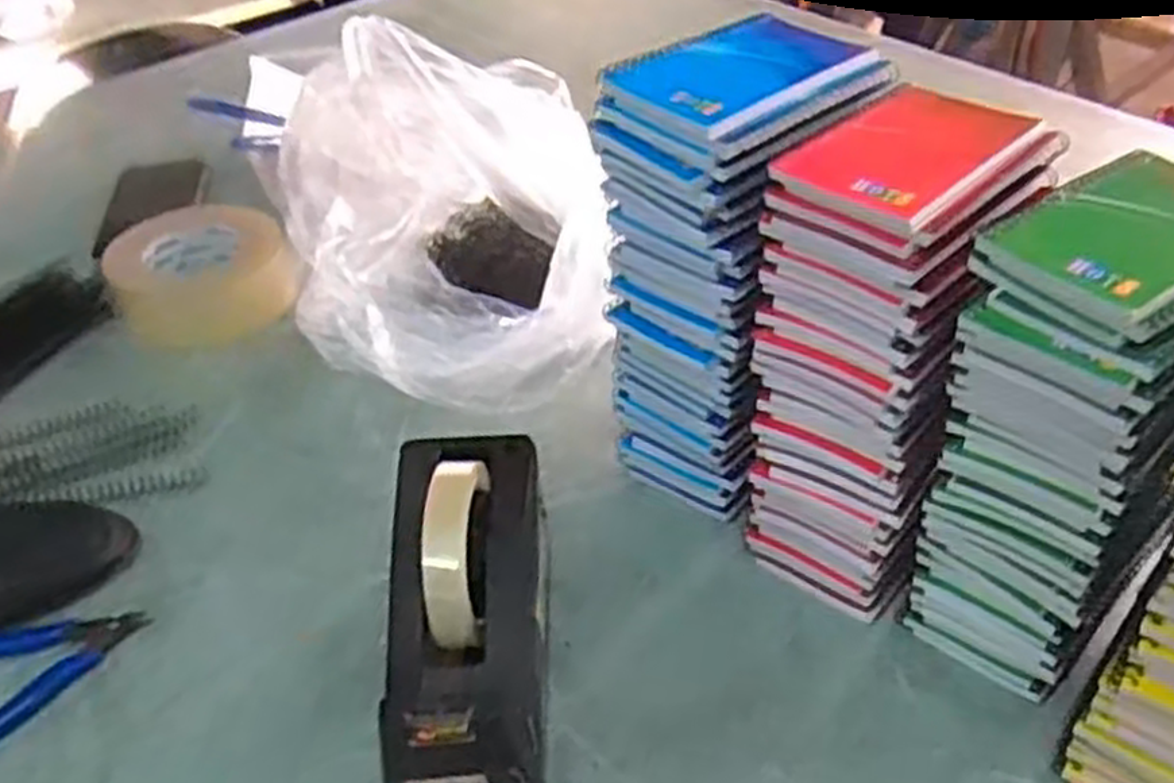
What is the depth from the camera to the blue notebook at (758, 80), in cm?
55.4
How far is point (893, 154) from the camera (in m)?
0.509
